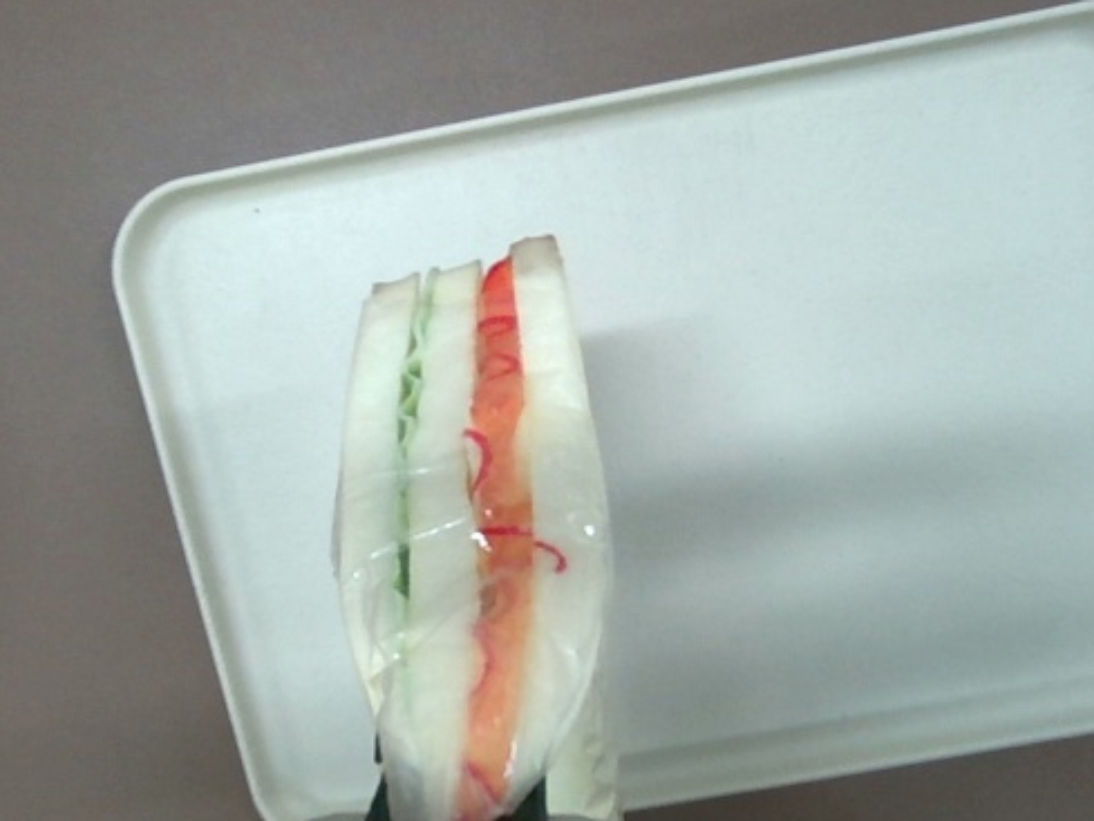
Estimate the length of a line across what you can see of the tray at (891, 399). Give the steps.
Real size ≈ 27.2 cm
Edges: (634, 91), (768, 785)
Apparent size = √((768 - 634)² + (785 - 91)²) = 707 px
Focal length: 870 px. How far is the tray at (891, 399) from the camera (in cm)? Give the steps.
Distance = focal length × real size / apparent size = 870 × 27.2 / 707 = 33.5 cm
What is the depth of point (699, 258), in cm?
31.6
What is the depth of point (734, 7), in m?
0.300
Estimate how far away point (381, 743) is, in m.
0.139
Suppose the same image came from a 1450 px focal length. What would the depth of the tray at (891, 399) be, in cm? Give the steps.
Distance = focal length × real size / apparent size = 1450 × 27.2 / 707 = 55.8 cm
